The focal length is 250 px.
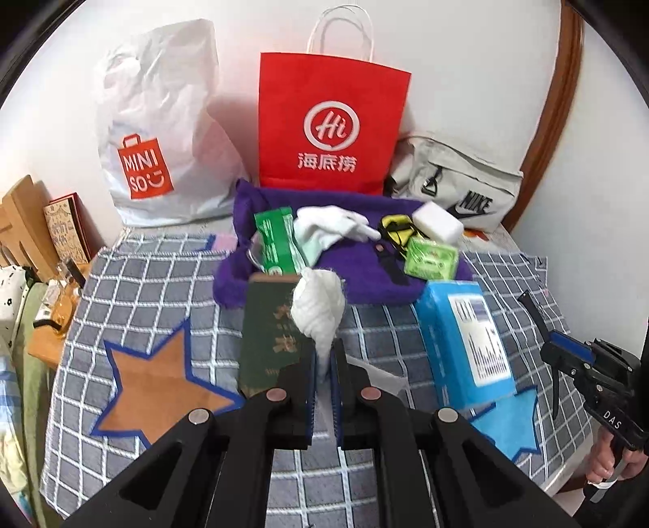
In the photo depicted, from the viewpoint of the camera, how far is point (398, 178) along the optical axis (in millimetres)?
431

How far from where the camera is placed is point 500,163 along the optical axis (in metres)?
0.407

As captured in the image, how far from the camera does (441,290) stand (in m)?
0.273

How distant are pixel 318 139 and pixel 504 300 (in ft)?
1.379

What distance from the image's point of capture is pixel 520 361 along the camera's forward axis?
27.0 centimetres

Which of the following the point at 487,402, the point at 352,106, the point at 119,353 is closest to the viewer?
the point at 487,402

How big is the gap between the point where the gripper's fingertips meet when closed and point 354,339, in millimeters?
161

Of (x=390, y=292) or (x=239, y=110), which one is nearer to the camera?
(x=390, y=292)

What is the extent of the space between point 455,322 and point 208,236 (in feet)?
1.190

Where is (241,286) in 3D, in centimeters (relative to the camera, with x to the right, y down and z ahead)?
(-8.8, 0.5, 26.9)

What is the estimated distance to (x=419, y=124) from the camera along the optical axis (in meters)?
0.433

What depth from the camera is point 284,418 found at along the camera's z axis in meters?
0.070

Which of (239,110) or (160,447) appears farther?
(239,110)

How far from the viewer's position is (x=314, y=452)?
0.198 metres

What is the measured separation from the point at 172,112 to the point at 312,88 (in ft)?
0.642

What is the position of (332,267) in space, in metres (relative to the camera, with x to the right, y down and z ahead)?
(0.016, -0.020, 0.344)

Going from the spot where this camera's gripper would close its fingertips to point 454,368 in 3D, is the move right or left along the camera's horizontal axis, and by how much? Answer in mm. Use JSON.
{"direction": "right", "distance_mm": 137}

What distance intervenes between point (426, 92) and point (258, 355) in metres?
0.558

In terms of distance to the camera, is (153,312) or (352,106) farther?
(352,106)

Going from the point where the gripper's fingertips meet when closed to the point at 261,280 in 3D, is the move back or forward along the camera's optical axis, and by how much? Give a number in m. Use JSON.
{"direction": "forward", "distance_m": 0.115}

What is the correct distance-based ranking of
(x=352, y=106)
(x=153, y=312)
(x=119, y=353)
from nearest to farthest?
(x=119, y=353) → (x=153, y=312) → (x=352, y=106)

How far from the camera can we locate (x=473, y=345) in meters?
0.229

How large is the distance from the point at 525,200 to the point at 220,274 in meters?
0.821

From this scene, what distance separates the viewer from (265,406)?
0.229 ft

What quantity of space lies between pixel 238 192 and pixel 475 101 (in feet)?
1.833

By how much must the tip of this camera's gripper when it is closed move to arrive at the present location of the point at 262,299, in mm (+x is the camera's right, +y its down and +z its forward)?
(-54, -19, 101)

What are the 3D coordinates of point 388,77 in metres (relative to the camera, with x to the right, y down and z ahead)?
(0.101, -0.305, 0.267)
